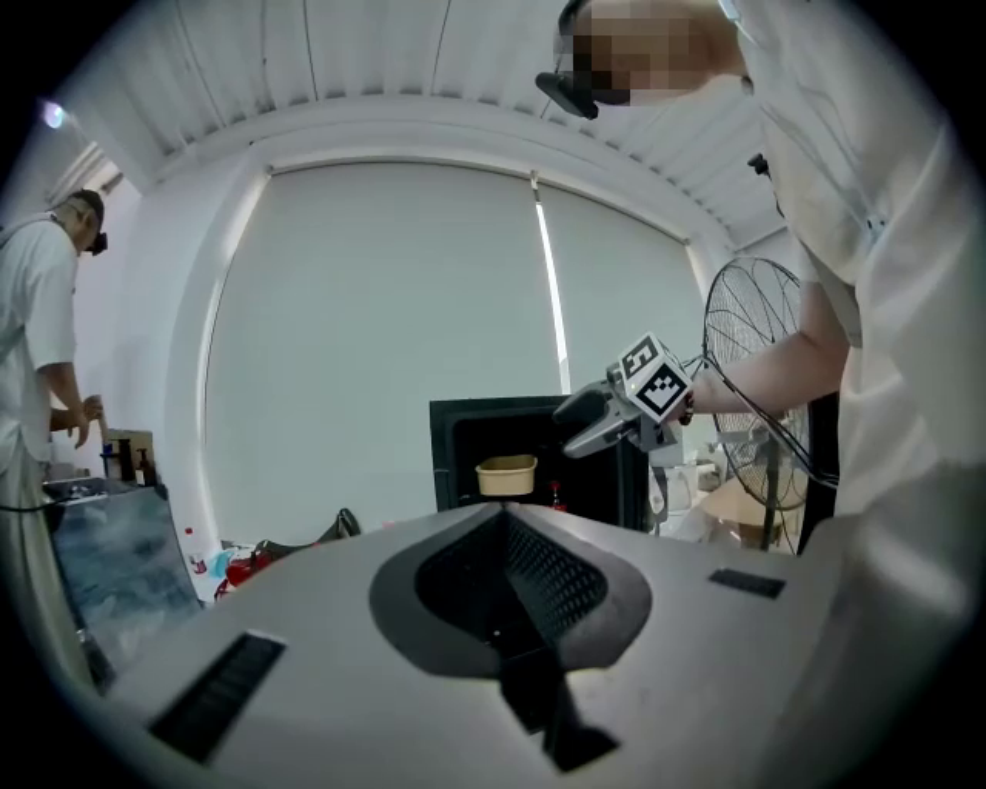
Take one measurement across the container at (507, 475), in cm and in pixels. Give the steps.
True span ≈ 10.3 cm
Edges: (476, 476), (533, 476)
Span in the image = 533 − 476 = 57 px
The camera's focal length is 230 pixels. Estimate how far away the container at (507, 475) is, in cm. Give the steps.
Depth = focal length × true span / span in the image = 230 × 10.3 / 57 = 41.6 cm
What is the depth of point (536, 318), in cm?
109.6
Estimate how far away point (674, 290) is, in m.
1.48
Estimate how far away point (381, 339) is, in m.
0.89
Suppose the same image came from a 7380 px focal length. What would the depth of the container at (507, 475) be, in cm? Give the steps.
Depth = focal length × true span / span in the image = 7380 × 10.3 / 57 = 1333.6 cm
